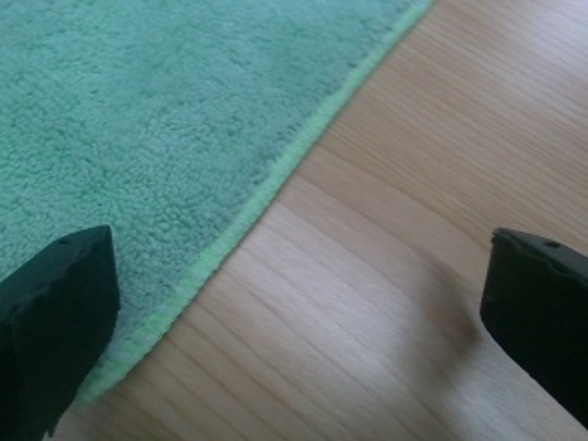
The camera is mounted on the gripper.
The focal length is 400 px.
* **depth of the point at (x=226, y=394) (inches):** 3.6
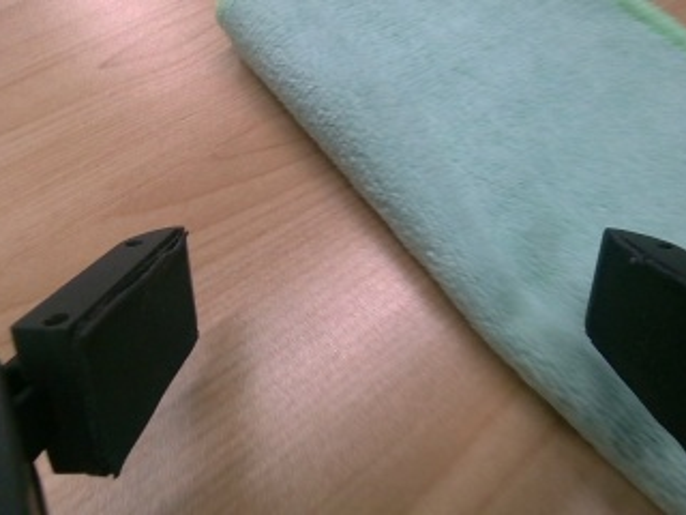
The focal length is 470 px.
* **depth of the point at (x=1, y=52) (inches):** 6.2
